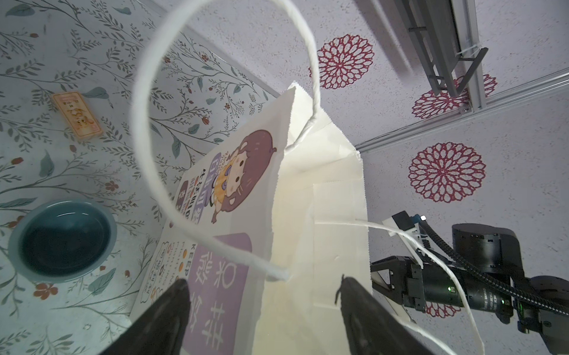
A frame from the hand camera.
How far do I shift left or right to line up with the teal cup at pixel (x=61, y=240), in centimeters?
24.3 centimeters left.

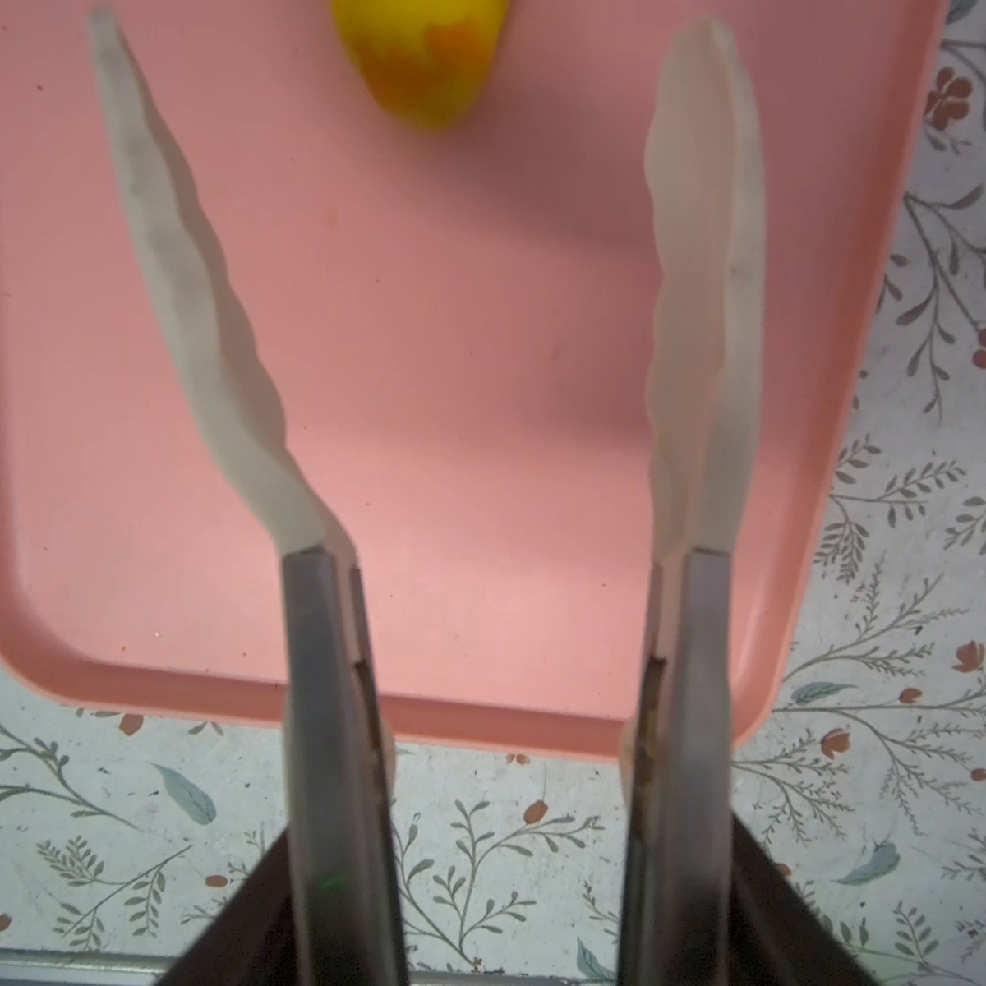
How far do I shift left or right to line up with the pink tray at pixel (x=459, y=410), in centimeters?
1.6 centimeters left.

